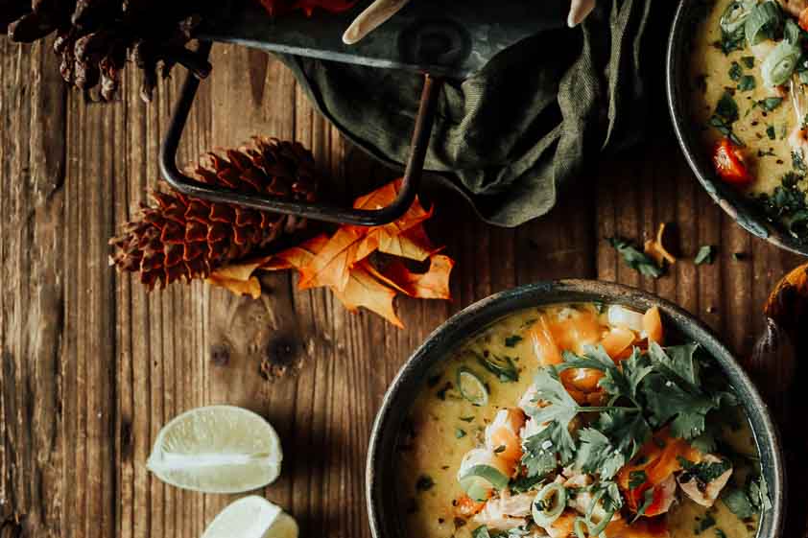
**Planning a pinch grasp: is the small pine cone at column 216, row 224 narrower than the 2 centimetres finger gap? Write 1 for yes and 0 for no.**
0

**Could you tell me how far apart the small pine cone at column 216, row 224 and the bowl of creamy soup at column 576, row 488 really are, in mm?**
Roughly 190 millimetres.

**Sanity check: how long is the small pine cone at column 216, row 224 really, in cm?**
About 9 centimetres, I think.

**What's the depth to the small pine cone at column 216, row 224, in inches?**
It's roughly 32 inches from the lens.

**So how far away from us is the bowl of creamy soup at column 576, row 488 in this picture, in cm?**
Its depth is about 74 centimetres.

